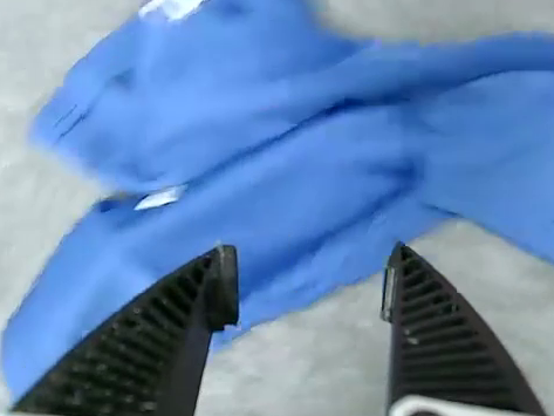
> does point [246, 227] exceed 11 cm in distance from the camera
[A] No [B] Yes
[B]
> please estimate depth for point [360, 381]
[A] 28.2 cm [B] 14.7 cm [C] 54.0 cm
[A]
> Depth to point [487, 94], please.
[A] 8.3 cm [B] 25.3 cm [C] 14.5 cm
[B]
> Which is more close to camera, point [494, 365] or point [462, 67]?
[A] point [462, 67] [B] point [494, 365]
[B]
